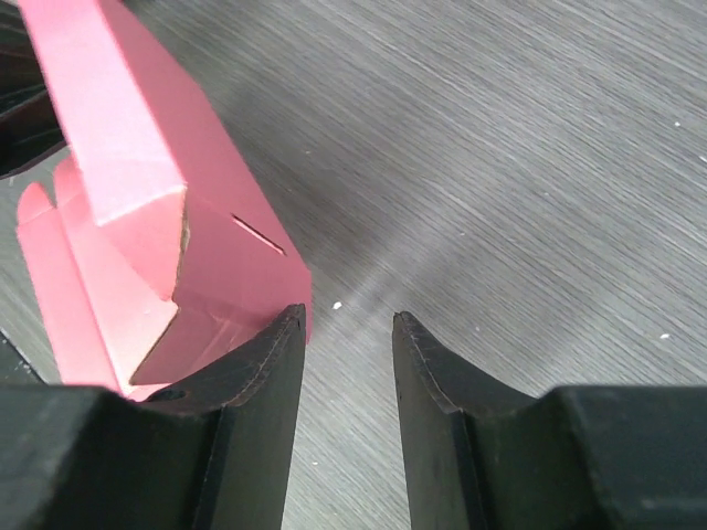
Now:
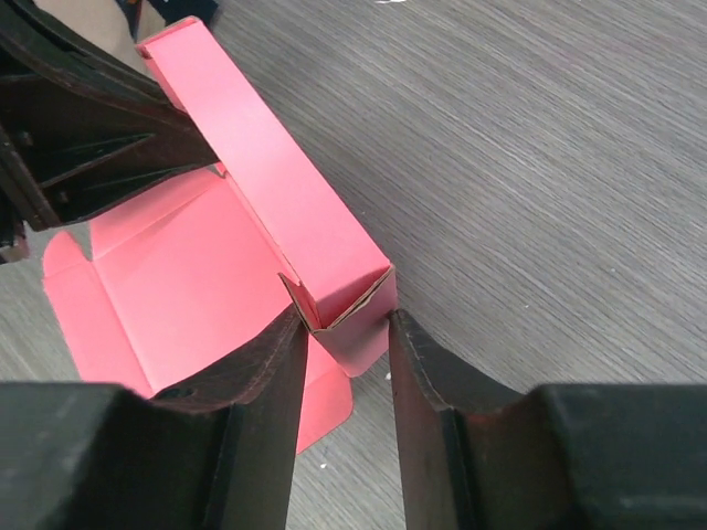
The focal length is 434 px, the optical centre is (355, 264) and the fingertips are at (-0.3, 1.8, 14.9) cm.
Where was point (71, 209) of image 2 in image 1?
[5, 163]
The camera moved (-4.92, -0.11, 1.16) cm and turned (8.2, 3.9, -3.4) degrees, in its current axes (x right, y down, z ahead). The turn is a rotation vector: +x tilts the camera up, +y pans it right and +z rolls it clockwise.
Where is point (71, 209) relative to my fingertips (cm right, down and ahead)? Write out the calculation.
In image 1: (5, 163)
Lens distortion: small
Corrected for the turn = (5, 163) rotated by (-8.2, -3.9, 3.4) degrees = (-31, 201)
Shift in x = -31 − 71 = -102 px
Pixels from centre = -31 − 355 = -386 px
Depth = (focal length × move right − pixels from centre × move ahead) ÷ shift = (434 × (-4.92) − (-386) × 1.16) ÷ (-102) = (-2135.28 − (-447.76)) ÷ (-102) = -1687.52 ÷ (-102) = 16.5 cm
Right of the camera = (x − centre x) × depth ÷ focal length = (71 − 355) × 16.5 ÷ 434 = -10.8 cm
Down from the camera = (y − centre y) × depth ÷ focal length = (209 − 264) × 16.5 ÷ 434 = -2.1 cm
Offset = (right, down, depth) − fingertips = (-10.8, -2.1, 16.5) − (-0.3, 1.8, 14.9) = (-10.5, -3.9, 1.6) cm
Would closing now pinch that exact spot? no
